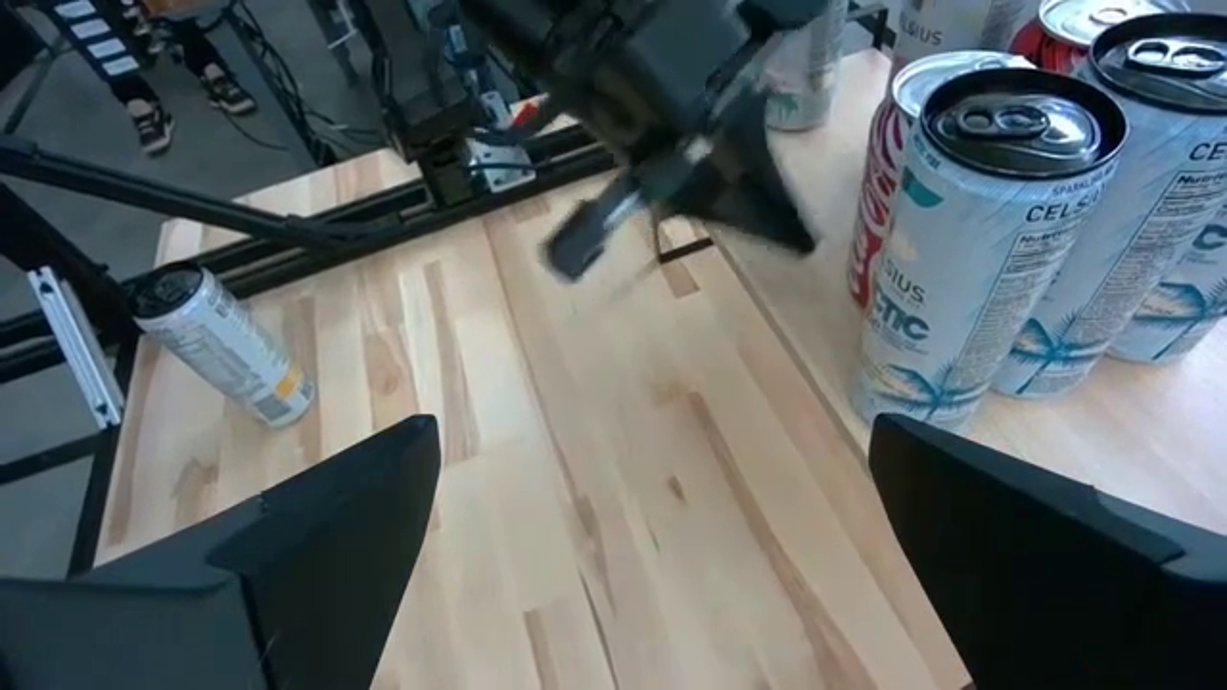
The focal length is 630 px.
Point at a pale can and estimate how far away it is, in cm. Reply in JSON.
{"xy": [1020, 127], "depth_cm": 18.1}
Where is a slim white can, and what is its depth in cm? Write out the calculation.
Pixel: (188, 313)
Edges: (147, 277), (307, 406)
Size in pixels = √((307 − 147)² + (406 − 277)²) = 206 px
Physical size ≈ 15.4 cm
Depth = focal length × physical size / size in pixels = 630 × 15.4 / 206 = 47.1 cm
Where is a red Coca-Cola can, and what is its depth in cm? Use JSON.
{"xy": [1059, 35], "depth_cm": 25.9}
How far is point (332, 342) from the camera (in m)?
0.592
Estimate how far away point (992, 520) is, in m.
0.079
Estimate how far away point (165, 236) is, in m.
0.738
